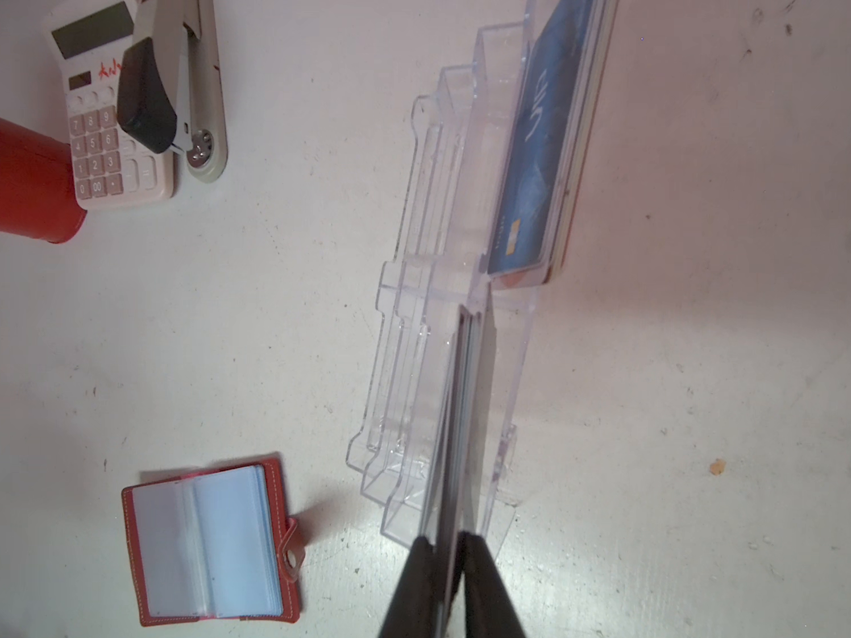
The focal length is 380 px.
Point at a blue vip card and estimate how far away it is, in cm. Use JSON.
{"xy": [516, 249], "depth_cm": 21.8}
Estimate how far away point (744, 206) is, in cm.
18.3
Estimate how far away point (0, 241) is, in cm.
42.4
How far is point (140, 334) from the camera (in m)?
0.34
